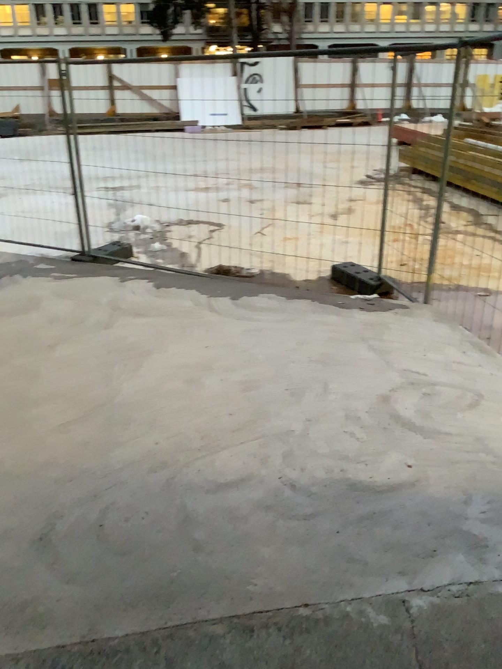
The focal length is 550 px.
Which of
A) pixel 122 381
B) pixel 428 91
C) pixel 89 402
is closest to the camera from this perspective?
pixel 89 402

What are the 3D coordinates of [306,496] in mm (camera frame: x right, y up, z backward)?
(207, -626, -2049)

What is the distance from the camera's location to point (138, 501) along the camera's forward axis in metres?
2.05

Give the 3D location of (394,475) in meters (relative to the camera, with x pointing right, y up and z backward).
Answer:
(0.56, -0.58, -2.15)

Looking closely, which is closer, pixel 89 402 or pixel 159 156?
pixel 89 402

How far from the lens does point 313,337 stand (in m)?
3.51

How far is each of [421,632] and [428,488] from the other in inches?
25.4

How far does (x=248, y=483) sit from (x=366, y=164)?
2.65 meters

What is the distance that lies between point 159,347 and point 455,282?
198 cm

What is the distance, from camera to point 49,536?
189cm

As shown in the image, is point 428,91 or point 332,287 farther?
point 332,287

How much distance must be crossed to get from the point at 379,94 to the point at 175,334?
2.12 metres

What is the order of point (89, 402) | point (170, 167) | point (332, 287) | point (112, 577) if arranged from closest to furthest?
point (112, 577)
point (89, 402)
point (332, 287)
point (170, 167)

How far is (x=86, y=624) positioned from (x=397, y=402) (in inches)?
67.0

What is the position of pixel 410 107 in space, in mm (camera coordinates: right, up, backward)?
(1053, 1444, -3637)

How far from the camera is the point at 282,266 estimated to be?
15.2ft

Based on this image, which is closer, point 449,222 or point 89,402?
point 89,402

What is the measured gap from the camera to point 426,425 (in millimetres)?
2479

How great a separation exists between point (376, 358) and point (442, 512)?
1329mm

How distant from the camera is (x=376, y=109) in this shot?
3.81 metres

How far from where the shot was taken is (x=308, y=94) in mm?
3969

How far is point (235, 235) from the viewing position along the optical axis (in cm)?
470

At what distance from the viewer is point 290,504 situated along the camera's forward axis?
201 cm
